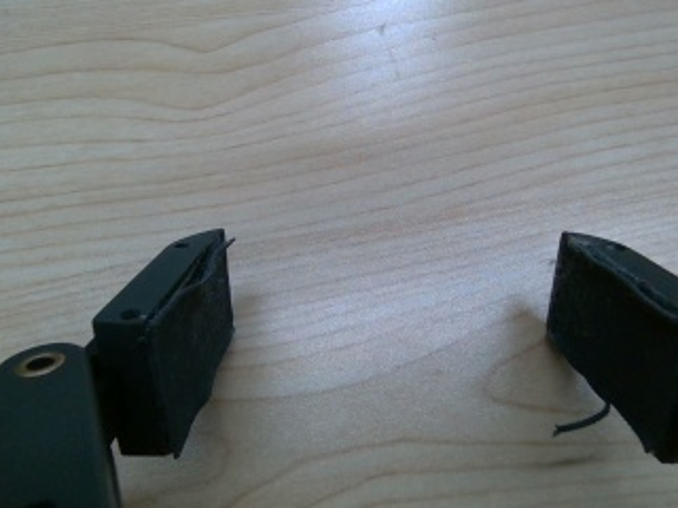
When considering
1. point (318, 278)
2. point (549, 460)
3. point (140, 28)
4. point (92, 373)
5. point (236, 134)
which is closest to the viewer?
point (92, 373)

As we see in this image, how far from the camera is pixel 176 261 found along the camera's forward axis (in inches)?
3.31

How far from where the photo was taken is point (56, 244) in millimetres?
150

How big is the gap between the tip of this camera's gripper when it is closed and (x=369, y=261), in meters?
0.031

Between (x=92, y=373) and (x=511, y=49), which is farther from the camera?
(x=511, y=49)

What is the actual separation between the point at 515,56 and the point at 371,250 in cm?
10.2

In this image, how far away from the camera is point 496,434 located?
12.1 centimetres

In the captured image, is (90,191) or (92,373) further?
(90,191)

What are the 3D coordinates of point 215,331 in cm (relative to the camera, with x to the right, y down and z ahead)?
(-2.4, 1.5, 8.9)

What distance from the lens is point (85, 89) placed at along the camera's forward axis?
179 millimetres

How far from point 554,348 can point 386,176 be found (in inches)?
2.95

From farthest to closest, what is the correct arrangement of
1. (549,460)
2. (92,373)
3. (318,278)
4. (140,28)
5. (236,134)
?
(140,28)
(236,134)
(318,278)
(549,460)
(92,373)

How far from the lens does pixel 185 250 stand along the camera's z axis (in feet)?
0.290

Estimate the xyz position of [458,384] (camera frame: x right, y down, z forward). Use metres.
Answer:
(0.033, 0.036, 0.127)

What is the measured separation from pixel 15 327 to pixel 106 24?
13.2 cm

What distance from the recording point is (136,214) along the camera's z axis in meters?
0.154

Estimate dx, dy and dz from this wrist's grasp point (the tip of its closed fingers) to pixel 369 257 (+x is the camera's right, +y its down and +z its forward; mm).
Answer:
(-2, -7, 31)

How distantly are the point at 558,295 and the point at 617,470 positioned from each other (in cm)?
5.6

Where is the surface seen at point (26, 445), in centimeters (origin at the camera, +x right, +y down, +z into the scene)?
(-3.5, 2.1, 5.1)

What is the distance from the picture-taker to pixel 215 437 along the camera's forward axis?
123 mm

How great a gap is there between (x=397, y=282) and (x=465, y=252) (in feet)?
0.078

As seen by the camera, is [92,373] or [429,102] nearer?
[92,373]

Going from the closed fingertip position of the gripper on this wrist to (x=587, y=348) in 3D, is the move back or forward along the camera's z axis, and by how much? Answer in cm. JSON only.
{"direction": "back", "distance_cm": 2.6}

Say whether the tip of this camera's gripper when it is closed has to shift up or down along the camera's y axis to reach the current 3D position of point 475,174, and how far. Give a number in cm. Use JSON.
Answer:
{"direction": "up", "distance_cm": 3.5}

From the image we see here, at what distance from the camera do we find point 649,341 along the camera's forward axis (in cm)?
7.2

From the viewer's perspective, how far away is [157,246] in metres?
0.149

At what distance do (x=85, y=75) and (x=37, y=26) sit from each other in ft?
0.132
